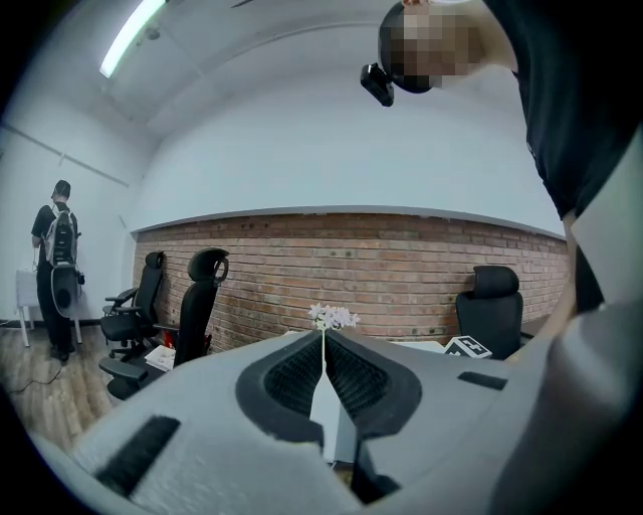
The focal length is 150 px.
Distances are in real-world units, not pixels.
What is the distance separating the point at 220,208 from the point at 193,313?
2.468ft

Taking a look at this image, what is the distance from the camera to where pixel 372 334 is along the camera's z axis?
75.6cm

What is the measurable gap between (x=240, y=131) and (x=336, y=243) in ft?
4.312

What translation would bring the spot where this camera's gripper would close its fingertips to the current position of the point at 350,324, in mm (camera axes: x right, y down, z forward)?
(131, 263, 552)

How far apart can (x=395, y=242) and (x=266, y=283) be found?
812mm

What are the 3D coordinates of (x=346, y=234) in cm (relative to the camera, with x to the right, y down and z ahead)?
(14.9, -12.6, 86.2)

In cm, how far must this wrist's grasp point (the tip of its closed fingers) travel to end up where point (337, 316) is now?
56.9

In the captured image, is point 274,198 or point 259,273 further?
point 259,273

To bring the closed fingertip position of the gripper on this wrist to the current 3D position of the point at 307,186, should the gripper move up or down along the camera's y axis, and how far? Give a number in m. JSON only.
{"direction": "up", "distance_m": 0.442}

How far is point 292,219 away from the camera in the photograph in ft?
3.101

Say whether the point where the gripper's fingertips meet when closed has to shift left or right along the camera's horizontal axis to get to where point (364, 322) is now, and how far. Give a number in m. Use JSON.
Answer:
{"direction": "right", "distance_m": 0.233}

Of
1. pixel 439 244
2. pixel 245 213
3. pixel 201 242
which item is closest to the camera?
pixel 439 244

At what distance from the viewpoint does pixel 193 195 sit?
1.030m

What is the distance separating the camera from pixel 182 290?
3.656ft

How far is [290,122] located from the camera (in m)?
0.900

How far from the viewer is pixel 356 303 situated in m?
0.798

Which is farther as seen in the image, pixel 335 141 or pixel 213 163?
pixel 213 163

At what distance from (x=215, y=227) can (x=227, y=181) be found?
0.395 metres

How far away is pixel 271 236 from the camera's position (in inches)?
37.92

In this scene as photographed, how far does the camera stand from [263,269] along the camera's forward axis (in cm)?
94.4

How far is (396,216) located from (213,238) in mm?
1349

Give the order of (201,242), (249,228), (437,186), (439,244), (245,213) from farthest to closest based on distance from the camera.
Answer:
(201,242)
(249,228)
(245,213)
(439,244)
(437,186)

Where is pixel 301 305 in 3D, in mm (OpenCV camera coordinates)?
(-108, 286, 857)

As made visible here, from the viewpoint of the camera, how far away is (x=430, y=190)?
0.653m

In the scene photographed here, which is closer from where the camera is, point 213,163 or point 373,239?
point 373,239

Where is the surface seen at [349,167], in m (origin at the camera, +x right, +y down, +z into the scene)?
(0.159, -0.492, 0.756)

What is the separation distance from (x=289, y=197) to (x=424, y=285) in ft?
2.940
